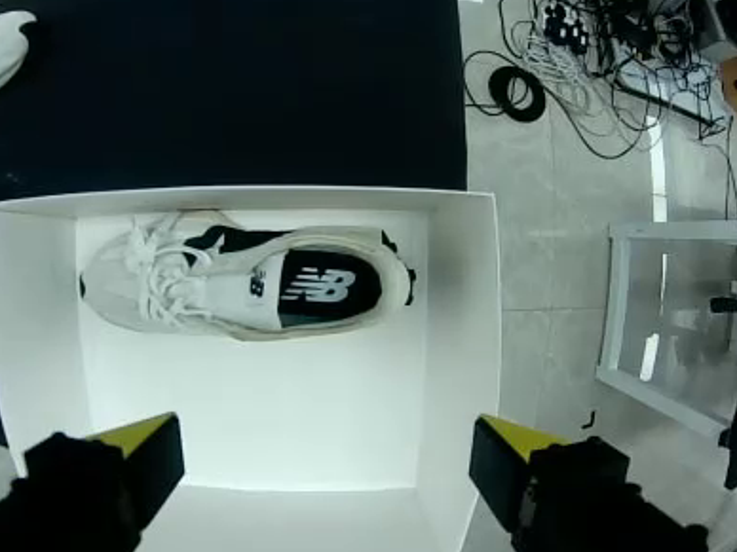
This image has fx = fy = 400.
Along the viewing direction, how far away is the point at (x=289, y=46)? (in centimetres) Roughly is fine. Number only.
35
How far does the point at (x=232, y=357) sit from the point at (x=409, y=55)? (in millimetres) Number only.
352
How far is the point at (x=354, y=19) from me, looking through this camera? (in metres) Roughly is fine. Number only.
0.36
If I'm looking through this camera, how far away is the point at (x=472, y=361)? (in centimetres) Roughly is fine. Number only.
29
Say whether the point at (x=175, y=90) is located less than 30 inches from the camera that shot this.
Yes.
